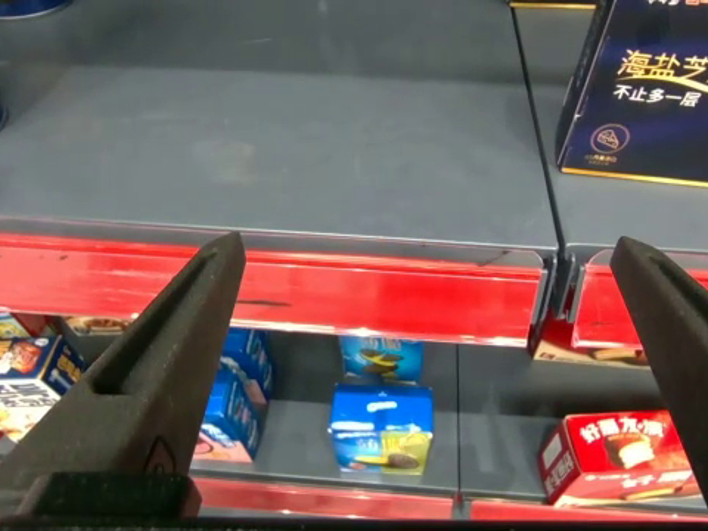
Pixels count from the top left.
the glossy red rail at (369, 273) depth (from camera) - 22.1 centimeters
pixel (379, 226) depth - 23.0 centimeters
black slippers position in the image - no black slippers in view
